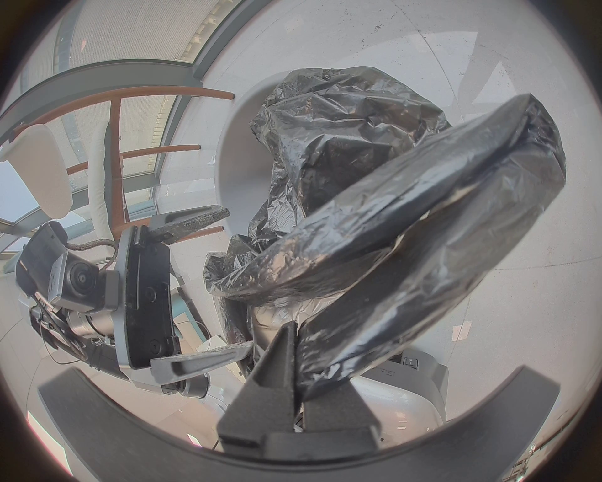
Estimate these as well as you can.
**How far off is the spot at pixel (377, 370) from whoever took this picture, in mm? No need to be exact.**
Around 208 millimeters.

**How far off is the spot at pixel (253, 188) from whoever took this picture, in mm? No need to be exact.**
Around 217 millimeters.

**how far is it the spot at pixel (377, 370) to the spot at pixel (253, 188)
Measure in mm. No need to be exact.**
Around 345 millimeters.

